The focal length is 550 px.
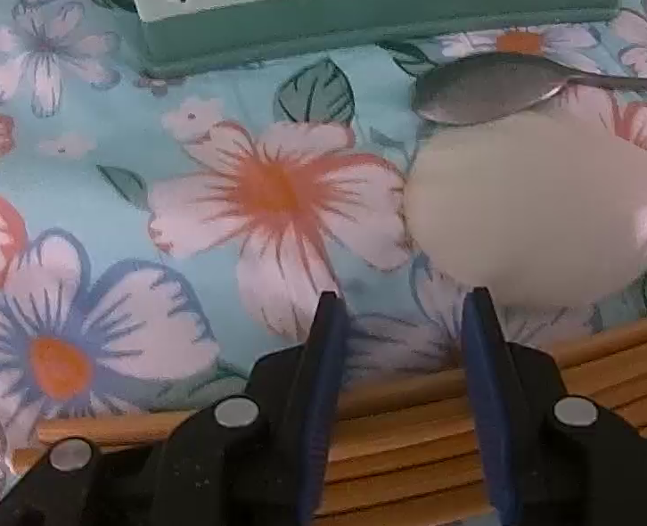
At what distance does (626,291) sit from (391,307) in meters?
0.061

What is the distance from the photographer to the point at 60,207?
0.403 ft

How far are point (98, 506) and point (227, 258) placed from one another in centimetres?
6.5

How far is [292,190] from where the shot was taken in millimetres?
127

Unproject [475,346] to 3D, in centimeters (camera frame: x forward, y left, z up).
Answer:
(10.3, -2.9, -1.7)

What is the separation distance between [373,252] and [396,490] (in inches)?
2.11

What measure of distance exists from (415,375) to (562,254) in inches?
1.92

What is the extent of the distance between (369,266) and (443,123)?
49 mm

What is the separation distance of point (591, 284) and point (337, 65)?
3.81 inches

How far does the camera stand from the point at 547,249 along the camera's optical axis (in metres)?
0.129

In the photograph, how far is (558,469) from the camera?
7.5cm

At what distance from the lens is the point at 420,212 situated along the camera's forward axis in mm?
130

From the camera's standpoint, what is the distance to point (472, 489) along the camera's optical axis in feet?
0.330

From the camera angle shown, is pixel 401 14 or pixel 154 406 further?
pixel 401 14

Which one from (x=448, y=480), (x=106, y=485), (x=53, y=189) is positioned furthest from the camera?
(x=53, y=189)

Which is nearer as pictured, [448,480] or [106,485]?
[106,485]

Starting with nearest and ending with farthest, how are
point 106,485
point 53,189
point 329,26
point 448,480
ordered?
1. point 106,485
2. point 448,480
3. point 53,189
4. point 329,26

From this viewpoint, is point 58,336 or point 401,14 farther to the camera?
point 401,14

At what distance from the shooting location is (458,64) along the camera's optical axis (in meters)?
0.158

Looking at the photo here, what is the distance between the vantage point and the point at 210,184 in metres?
0.124

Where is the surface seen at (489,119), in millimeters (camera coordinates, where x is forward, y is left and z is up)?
(146, -47, 40)

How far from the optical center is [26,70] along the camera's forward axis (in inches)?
5.87

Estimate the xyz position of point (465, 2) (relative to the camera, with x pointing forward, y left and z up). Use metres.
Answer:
(0.158, -0.045, 0.083)
